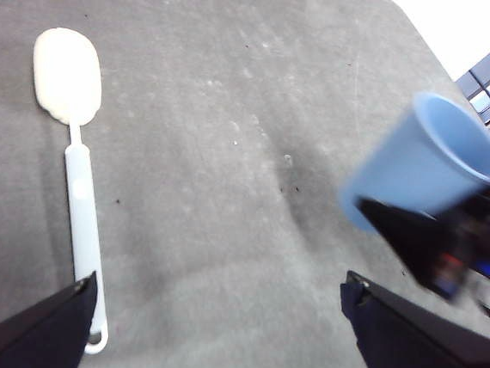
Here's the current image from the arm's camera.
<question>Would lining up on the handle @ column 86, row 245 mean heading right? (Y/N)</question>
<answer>N</answer>
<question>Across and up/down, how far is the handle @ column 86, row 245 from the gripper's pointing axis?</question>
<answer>Move the gripper 99 mm to the left and 55 mm down.</answer>
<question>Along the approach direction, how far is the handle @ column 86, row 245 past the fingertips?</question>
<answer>Roughly 144 mm ahead of the tips.</answer>
